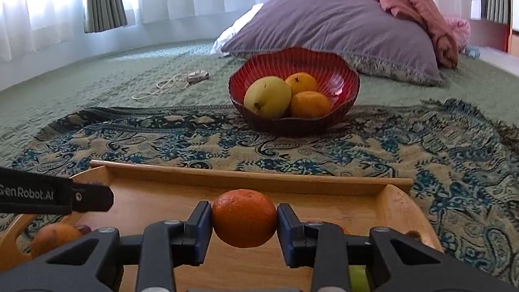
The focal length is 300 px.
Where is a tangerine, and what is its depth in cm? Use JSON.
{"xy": [244, 217], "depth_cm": 13.1}
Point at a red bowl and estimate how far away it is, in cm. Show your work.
Location: (339, 82)
Edge pixels: (229, 92), (358, 92)
Size in the image = 358 - 229 = 129 px
Real size ~ 21.4 cm
Depth = focal length * real size / size in the image = 300 * 21.4 / 129 = 49.8 cm
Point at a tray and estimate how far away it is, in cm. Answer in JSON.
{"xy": [150, 194], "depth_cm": 31.9}
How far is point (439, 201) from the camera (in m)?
0.27
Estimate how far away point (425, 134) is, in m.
0.41
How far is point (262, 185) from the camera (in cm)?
30.7
